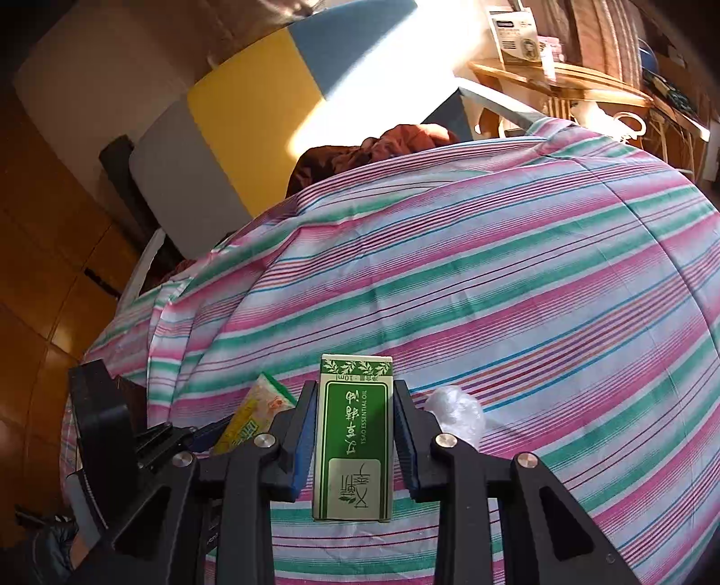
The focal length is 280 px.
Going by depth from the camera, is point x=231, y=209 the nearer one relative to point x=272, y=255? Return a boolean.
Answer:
False
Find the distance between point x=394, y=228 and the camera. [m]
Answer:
0.290 m
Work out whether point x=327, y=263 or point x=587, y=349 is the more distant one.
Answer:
Point x=327, y=263
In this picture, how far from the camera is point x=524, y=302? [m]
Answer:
0.195 m
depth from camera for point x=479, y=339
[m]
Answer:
0.197 m
